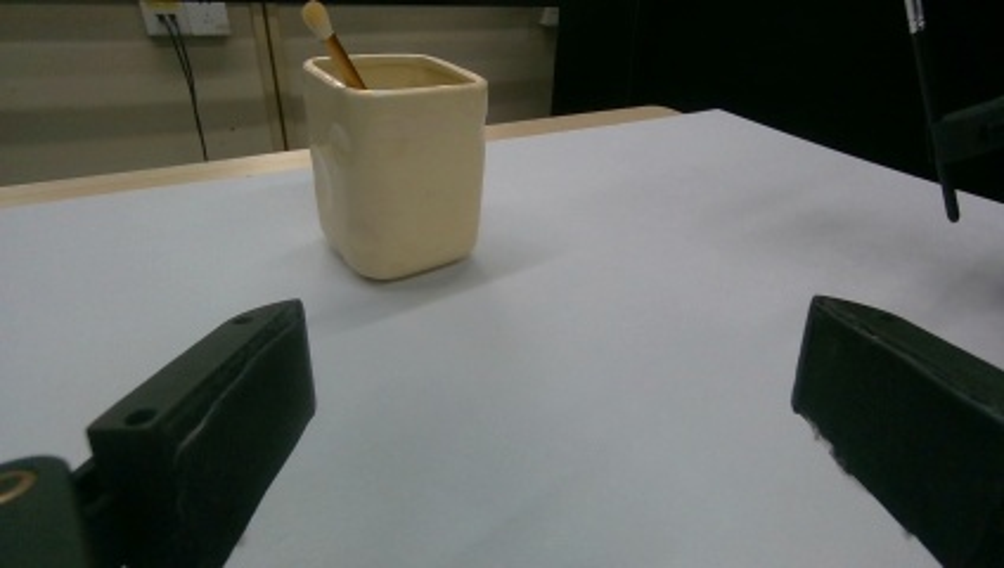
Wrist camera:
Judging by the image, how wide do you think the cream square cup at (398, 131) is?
Probably around 96 mm.

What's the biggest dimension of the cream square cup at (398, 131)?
Around 136 mm, longest side.

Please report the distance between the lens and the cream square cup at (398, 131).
That's 250 mm.

